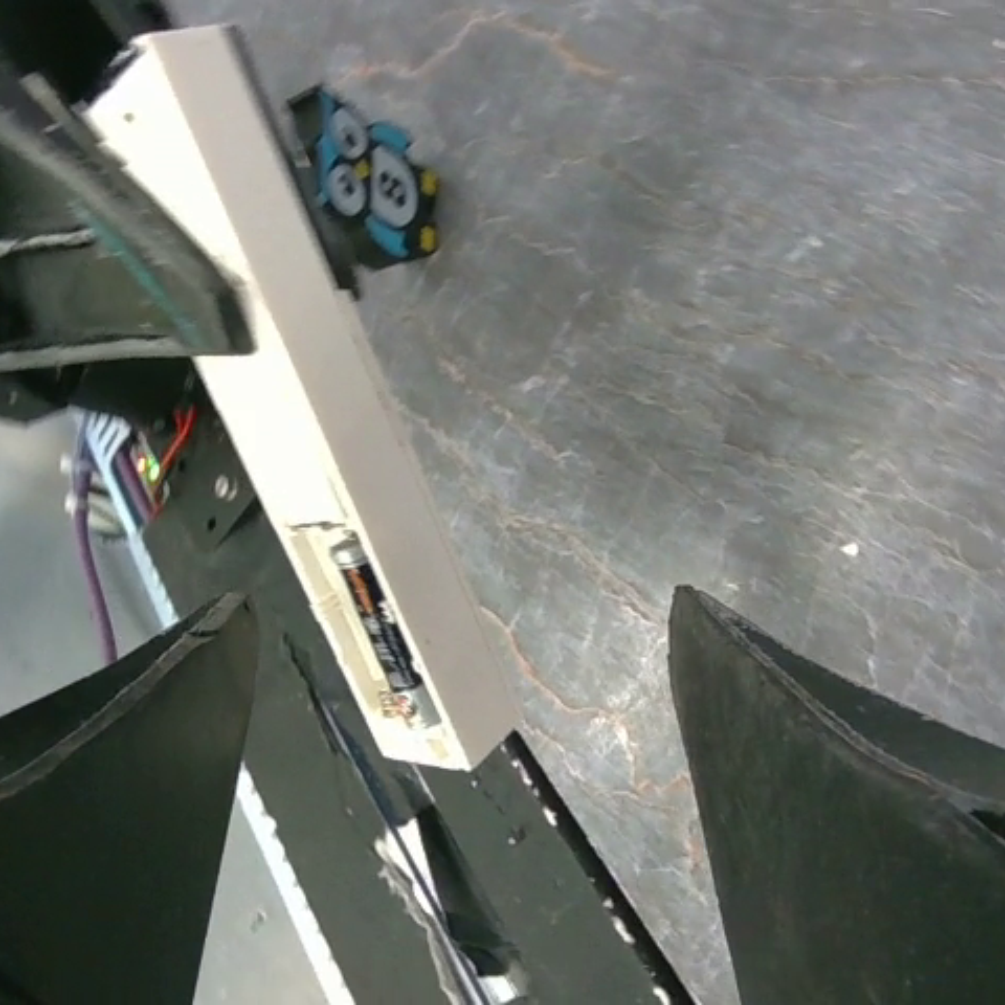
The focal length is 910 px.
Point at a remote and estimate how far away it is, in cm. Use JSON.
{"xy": [294, 398], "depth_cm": 16.8}
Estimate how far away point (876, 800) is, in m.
0.073
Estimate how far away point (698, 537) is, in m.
0.287
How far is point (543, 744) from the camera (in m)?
0.310
